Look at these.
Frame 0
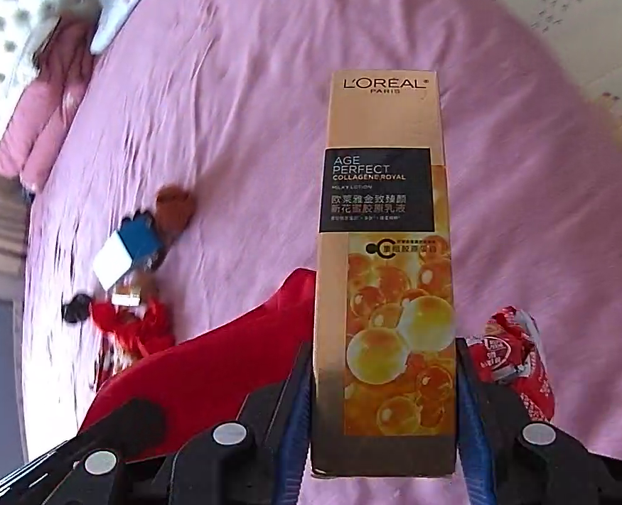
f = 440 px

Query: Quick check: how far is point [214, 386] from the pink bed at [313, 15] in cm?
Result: 41.9
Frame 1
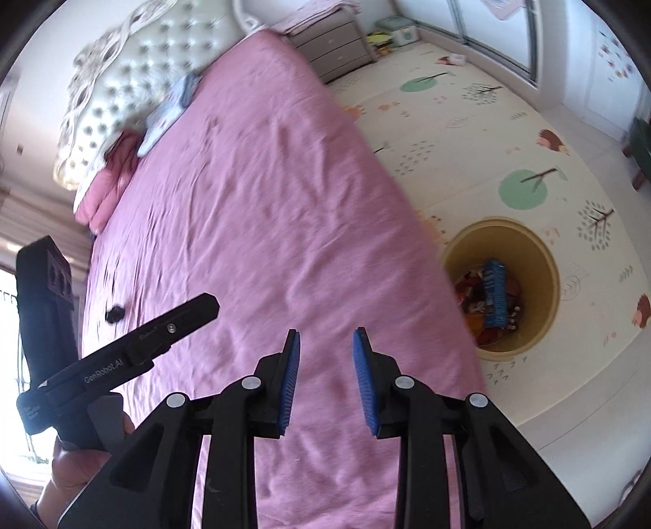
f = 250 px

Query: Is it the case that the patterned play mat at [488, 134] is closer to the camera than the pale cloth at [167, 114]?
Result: Yes.
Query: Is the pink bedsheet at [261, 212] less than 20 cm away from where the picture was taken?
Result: No.
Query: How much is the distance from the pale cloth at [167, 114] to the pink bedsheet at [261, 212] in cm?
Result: 124.7
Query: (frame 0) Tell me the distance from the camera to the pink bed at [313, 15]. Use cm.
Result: 43.2
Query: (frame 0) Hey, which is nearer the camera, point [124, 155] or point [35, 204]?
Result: point [124, 155]
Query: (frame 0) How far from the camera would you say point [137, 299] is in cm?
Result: 56.5
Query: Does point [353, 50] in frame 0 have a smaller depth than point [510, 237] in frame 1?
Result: Yes.
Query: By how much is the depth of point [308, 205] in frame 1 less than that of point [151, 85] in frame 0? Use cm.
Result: 45.2
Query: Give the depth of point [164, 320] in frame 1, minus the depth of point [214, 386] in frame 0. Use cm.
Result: -3.3
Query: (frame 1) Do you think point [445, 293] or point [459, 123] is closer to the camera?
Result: point [445, 293]
